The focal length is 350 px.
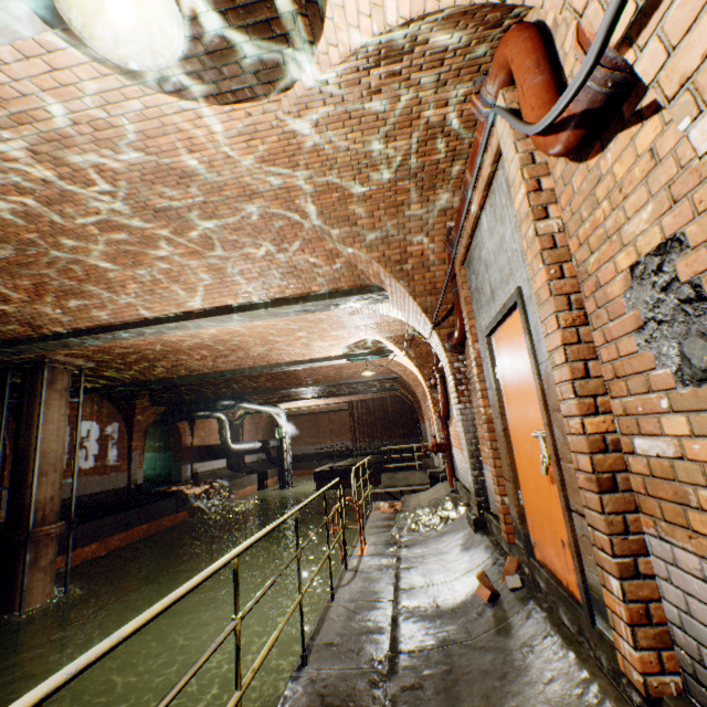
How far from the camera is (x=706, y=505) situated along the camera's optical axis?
1.31m

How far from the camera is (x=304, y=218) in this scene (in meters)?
4.57

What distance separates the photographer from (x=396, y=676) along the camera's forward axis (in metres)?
2.73

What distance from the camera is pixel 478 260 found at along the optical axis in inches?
146

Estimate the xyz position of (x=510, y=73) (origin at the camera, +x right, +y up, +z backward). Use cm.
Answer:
(101, 180, -228)

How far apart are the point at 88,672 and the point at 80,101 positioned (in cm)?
1585

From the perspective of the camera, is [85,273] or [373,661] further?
[85,273]

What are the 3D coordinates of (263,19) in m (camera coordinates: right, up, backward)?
(-0.56, 2.08, -2.20)

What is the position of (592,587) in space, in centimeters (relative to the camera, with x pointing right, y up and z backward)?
(143, -140, -212)

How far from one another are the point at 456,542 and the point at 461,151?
202 inches

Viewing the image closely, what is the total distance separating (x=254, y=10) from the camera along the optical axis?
2133 millimetres

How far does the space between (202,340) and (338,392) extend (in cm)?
1220

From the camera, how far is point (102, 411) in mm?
15711

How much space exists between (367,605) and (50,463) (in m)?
9.24

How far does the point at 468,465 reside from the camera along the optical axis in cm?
542

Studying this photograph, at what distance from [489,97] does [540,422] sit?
2.37m

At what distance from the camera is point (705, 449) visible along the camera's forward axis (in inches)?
50.7

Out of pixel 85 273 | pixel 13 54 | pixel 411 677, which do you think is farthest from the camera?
pixel 85 273

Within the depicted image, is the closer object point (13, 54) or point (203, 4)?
point (203, 4)

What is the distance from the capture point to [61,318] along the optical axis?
21.1 feet

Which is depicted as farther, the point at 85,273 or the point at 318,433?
the point at 318,433

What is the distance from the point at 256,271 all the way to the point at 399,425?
2089cm

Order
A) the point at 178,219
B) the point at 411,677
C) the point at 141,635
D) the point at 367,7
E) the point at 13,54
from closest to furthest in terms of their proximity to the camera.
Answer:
1. the point at 367,7
2. the point at 13,54
3. the point at 411,677
4. the point at 178,219
5. the point at 141,635
